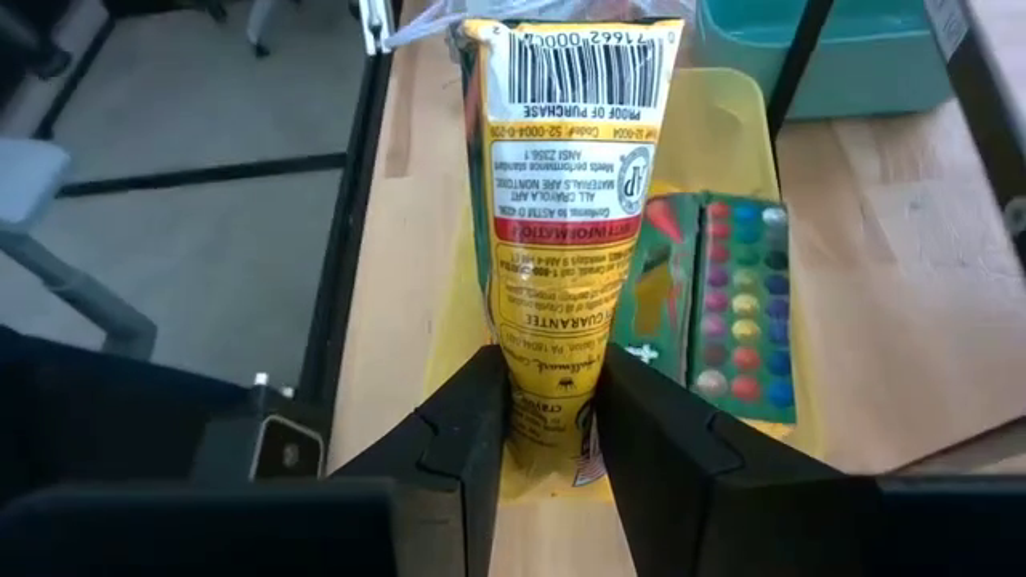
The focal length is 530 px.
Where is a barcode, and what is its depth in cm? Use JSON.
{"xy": [589, 72], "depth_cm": 7.1}
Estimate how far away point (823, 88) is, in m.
0.28
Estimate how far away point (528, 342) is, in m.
0.09
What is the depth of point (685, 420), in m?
0.07
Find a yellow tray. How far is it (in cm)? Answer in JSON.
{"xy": [714, 153], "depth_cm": 25.4}
